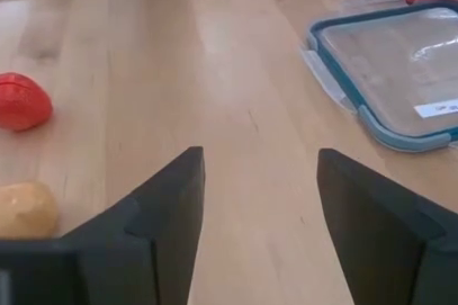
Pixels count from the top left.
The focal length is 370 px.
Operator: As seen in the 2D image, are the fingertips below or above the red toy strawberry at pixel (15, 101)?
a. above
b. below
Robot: b.
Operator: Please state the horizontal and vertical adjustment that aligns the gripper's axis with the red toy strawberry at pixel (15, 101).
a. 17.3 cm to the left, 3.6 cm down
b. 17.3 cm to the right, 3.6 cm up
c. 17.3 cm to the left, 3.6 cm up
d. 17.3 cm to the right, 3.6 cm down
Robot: a.
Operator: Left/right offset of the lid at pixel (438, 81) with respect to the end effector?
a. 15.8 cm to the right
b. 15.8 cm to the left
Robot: a.
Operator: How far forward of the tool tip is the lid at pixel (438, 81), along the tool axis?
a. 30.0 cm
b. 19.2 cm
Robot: b.
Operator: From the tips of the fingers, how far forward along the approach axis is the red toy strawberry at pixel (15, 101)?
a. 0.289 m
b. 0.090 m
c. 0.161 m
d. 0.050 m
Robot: c.
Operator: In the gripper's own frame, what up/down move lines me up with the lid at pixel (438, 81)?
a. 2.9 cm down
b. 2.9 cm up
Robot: a.
